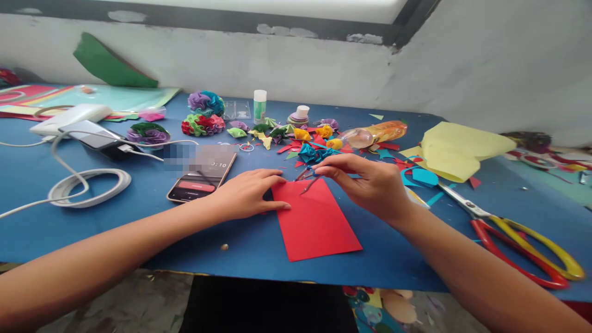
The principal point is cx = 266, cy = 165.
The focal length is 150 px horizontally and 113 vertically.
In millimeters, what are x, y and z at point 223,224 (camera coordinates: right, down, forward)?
(-67, 121, 226)

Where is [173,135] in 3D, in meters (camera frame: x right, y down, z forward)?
(-0.227, -0.093, 0.352)

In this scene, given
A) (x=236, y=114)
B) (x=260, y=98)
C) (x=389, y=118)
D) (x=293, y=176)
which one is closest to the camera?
(x=293, y=176)

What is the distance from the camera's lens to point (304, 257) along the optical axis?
7.62 inches

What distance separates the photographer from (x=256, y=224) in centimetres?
22.6

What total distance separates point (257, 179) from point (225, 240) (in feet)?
0.403

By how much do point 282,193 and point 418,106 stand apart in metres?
0.660

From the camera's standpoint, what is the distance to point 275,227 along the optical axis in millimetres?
222

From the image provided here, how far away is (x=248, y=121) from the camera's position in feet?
1.383

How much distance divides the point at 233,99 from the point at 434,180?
23.25 inches

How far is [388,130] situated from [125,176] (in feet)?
1.790

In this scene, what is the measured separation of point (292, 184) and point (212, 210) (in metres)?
0.154

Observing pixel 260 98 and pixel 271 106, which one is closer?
pixel 260 98

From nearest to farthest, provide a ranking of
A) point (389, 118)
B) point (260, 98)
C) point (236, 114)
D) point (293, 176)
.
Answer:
1. point (293, 176)
2. point (260, 98)
3. point (236, 114)
4. point (389, 118)

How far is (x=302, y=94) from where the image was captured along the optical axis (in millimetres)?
513

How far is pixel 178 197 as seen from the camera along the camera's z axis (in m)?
0.236

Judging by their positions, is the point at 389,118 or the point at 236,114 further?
the point at 389,118

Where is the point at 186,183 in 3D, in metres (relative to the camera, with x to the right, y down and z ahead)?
(-0.140, 0.043, 0.252)

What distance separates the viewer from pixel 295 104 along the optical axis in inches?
22.39

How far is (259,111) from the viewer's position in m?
0.359

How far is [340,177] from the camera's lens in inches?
6.72

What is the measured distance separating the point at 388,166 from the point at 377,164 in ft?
0.041
